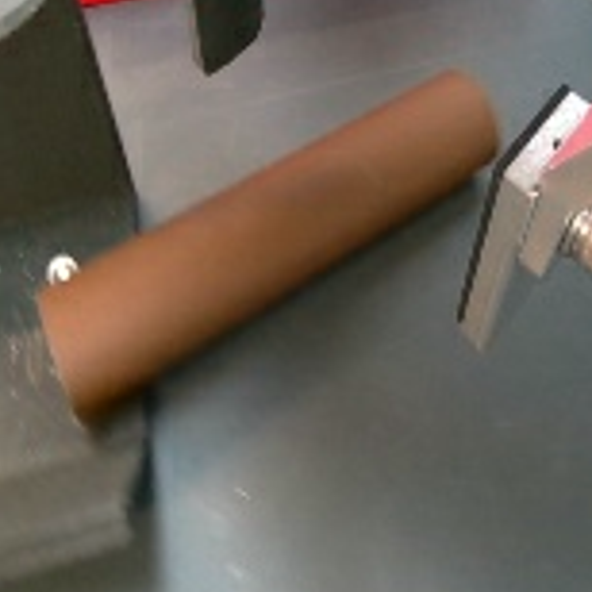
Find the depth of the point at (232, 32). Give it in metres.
0.16
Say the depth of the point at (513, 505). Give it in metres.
0.17
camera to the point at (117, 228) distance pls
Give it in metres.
0.20
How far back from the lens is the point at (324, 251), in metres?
0.18
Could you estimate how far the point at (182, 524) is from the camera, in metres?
0.17
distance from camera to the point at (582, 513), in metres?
0.17
